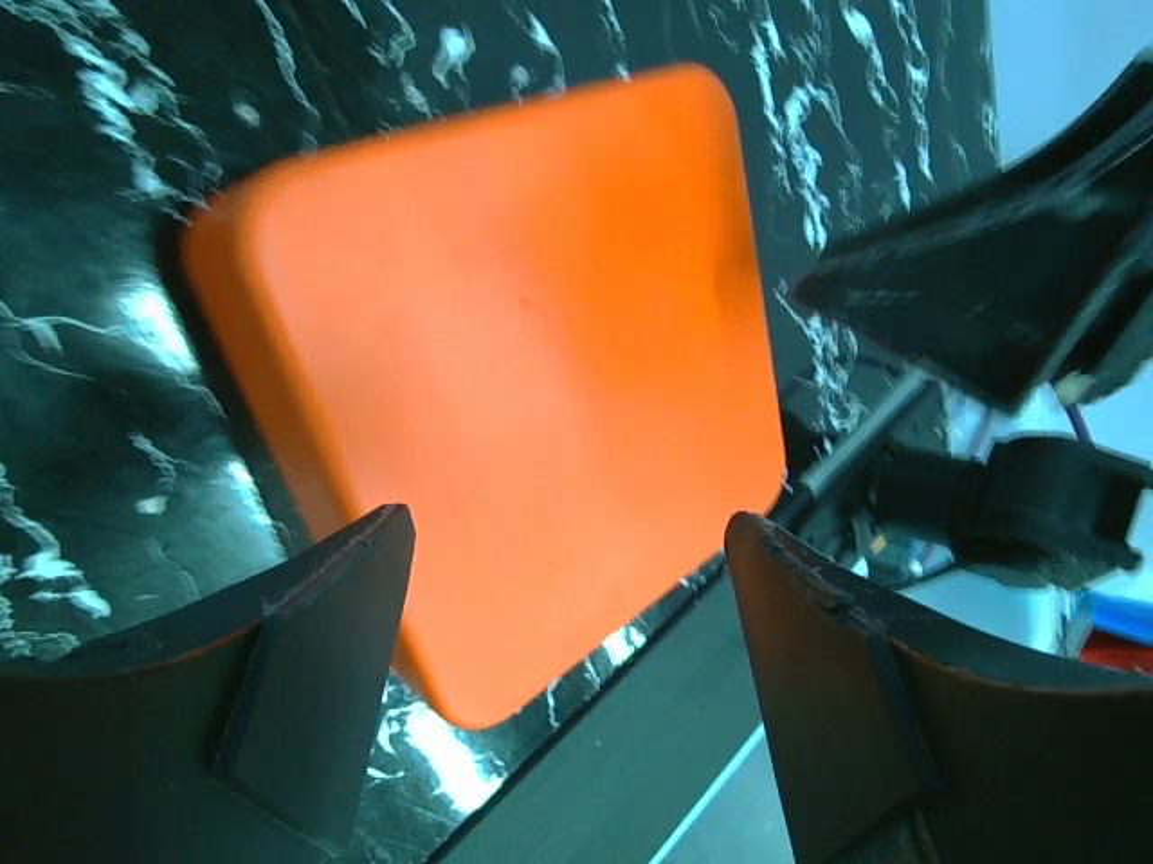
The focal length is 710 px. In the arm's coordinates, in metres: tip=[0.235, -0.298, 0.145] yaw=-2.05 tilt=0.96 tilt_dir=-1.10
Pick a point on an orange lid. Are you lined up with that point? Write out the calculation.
Orange lid: at (487, 319)
Going straight down, the gripper lands at: (419, 478)
Gap right in the image ≈ 0.022 m
Gap up in the image ≈ 0.045 m
Image right, in the arm's axes = (cos(yaw), sin(yaw)) = (cos(-2.05), sin(-2.05)) = (-0.461, -0.887)
Image up, in the arm's axes = (-sin(yaw), cos(yaw)) = (0.887, -0.461)
Move = gap right · image right + gap up · image up = 0.022 · (-0.461, -0.887) + 0.045 · (0.887, -0.461) = (0.030, -0.040) m
New position = tip + move = (0.235, -0.298) + (0.030, -0.040) = (0.265, -0.338) m
Length of the move = √(0.030² + (-0.040)²) = 0.050 m
Lined up (within 0.02 m)? 0.050 ≥ 0.02, so no
